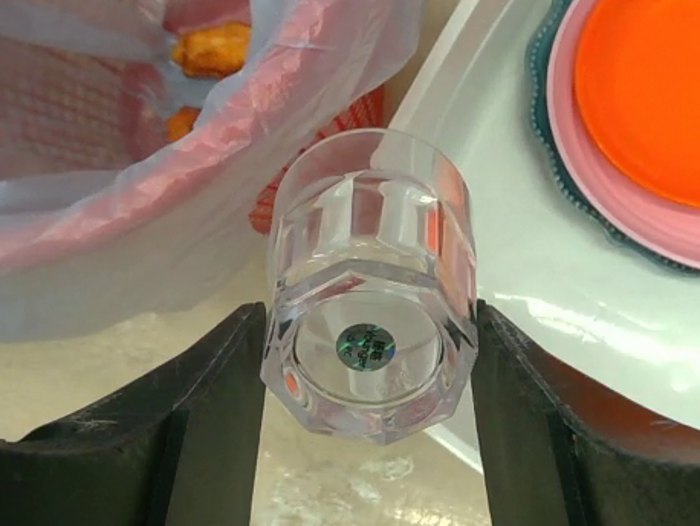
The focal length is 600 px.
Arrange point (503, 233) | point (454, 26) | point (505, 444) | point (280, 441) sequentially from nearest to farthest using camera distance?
point (505, 444) → point (454, 26) → point (503, 233) → point (280, 441)

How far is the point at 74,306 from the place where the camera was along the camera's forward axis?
0.218m

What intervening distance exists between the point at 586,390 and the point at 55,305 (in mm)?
182

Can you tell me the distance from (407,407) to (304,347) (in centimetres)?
2.8

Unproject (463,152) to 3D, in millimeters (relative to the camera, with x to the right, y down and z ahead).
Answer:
(69, -67, 360)

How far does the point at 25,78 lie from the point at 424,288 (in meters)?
0.286

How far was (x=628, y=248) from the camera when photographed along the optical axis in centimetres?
33.7

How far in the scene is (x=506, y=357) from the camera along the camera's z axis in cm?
10.6

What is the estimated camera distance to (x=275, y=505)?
14.89 inches

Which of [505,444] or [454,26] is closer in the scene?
[505,444]

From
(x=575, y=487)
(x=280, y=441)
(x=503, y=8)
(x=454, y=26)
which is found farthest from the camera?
(x=280, y=441)

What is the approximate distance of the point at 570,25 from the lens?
1.051 ft

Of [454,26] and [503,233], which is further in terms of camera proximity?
[503,233]

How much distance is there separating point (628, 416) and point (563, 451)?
0.011m

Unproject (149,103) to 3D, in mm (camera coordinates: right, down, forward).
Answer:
(-138, -110, 416)

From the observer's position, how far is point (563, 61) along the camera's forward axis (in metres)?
0.321

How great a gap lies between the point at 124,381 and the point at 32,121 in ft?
0.585

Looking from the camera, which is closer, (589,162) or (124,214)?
(124,214)

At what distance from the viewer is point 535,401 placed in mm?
86

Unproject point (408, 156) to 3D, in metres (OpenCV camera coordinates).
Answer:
(0.015, -0.026, 0.147)

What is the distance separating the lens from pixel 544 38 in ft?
1.087

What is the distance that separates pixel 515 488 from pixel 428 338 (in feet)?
0.135

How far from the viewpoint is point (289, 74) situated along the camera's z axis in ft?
0.527
